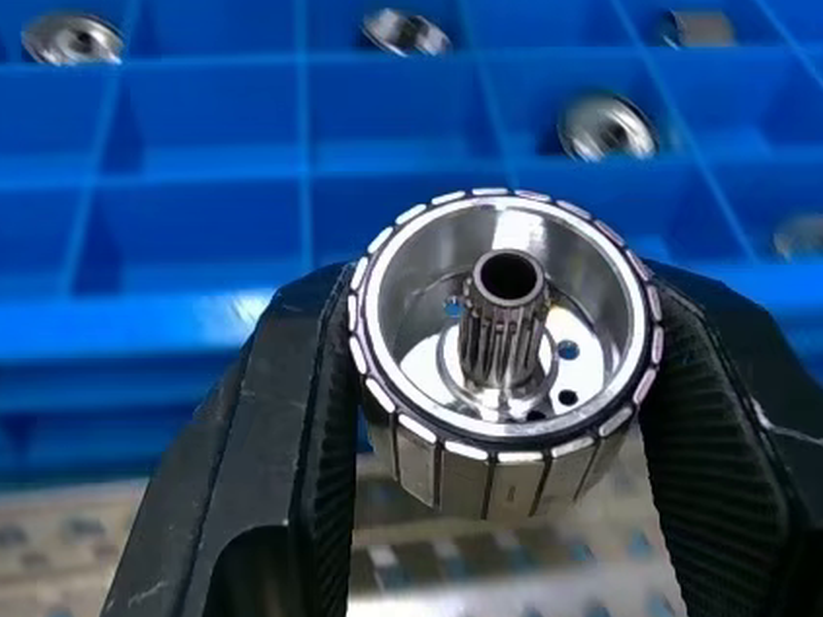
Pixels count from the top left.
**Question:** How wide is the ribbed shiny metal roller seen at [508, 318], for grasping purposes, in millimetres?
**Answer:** I'd estimate 32 mm.

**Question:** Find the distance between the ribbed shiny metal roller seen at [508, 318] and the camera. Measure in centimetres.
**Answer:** 7.9 cm from the camera.

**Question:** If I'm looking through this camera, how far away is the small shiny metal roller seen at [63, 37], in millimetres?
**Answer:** About 248 mm.

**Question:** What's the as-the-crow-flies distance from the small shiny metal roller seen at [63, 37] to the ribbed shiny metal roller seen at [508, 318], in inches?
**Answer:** Best guess: 8.6 in.

